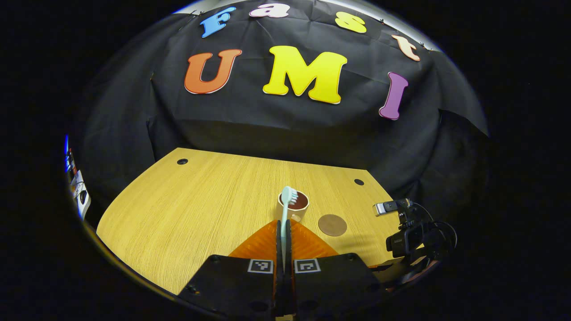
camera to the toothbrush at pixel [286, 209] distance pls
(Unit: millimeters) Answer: 152 mm
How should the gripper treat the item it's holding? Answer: Hold it firmly but gently
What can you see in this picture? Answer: A toothbrush in a gripper, a cup, a round brown disc, a wooden table, a black cloth with colourful letters, and some dark equipment with a cable.
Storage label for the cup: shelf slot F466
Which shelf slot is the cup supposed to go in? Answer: Slot F466
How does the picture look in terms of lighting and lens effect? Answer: The table is well lit and fairly clear, with strong fisheye distortion and black corners.
